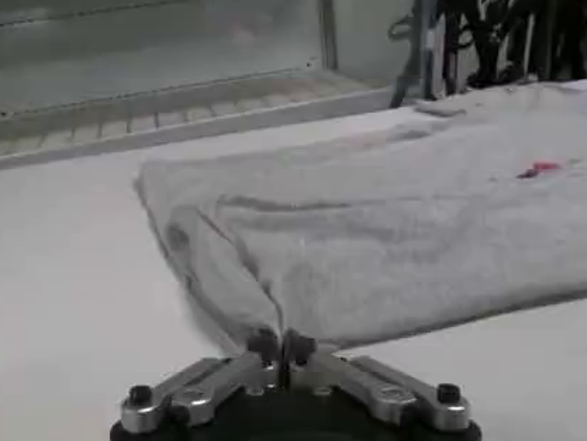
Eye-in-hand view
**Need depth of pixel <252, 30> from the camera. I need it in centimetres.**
Pixel <252, 30> sits about 121.0 cm away.

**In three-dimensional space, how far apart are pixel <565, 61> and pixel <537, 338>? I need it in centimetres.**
About 140.3 cm apart.

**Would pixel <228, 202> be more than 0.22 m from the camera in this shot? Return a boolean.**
true

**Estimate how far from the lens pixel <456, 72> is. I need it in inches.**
Roughly 45.0 in.

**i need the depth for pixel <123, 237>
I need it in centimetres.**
It's 35.3 cm away.

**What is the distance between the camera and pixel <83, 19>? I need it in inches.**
Roughly 42.4 in from the viewpoint.

